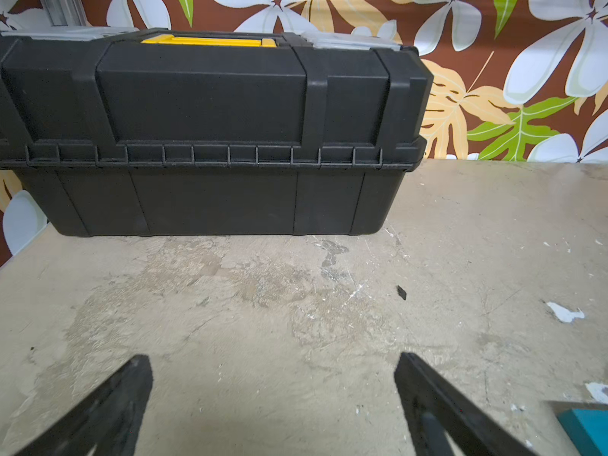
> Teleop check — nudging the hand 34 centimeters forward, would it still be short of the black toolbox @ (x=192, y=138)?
no
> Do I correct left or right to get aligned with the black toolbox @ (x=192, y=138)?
left
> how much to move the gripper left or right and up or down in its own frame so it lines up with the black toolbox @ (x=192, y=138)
left: 7.6 centimeters, up: 4.9 centimeters
